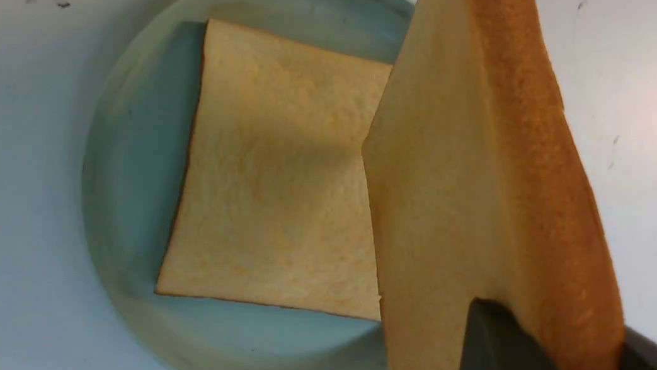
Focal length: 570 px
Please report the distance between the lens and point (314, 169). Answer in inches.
9.6 in.

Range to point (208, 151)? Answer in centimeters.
23.3 cm.

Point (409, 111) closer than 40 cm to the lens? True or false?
True.

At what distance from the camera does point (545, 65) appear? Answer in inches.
4.5 in.

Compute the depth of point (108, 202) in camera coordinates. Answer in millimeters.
240 mm.

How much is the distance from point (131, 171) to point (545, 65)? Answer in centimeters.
18.0 cm.

